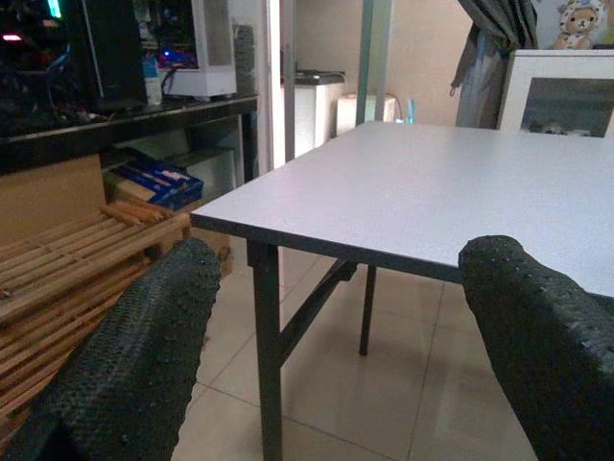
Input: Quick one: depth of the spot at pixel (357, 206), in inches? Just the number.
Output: 18
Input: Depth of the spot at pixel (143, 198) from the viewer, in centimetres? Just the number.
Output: 113
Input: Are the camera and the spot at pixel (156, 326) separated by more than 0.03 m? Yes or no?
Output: yes
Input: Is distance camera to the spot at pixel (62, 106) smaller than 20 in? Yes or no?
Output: no
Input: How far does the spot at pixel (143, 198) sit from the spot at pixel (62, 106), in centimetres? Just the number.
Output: 31
